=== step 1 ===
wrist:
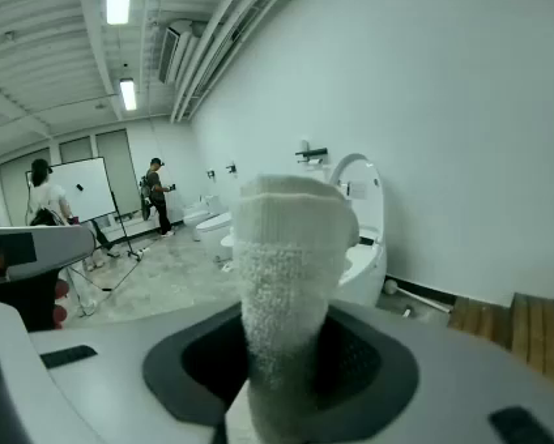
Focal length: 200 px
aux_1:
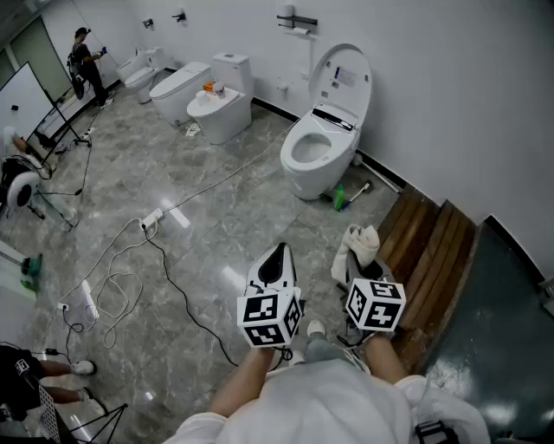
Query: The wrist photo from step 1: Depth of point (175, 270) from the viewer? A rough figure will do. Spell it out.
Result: two hundred thirty centimetres
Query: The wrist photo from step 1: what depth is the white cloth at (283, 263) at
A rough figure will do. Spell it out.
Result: seven centimetres
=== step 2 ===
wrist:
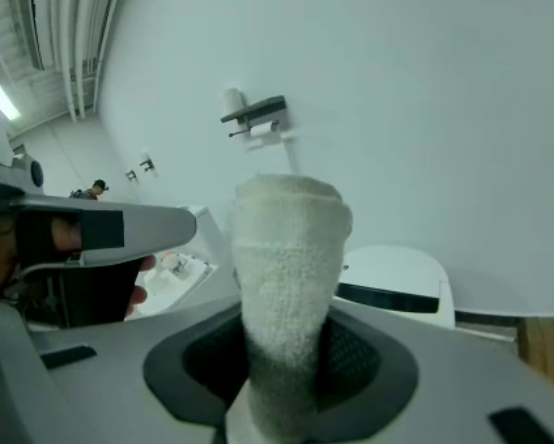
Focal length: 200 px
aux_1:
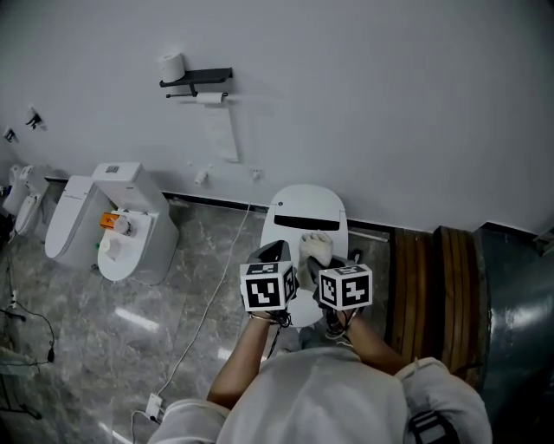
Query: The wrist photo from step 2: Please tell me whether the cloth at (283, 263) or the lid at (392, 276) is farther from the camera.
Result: the lid
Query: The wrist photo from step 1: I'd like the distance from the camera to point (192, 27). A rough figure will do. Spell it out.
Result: one hundred forty-nine centimetres
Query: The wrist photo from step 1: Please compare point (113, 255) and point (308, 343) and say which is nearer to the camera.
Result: point (308, 343)
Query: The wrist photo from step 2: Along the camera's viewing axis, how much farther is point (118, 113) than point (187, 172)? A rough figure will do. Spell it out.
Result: forty-one centimetres
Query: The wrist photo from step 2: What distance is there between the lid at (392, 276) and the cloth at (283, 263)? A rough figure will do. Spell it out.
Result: fifty-six centimetres
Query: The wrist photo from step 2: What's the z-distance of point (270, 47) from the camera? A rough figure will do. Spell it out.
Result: fifty-four centimetres
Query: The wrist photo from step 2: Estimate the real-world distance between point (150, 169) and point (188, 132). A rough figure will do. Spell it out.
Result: one hundred seventeen centimetres
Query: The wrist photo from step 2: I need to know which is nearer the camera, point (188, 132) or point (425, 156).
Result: point (425, 156)
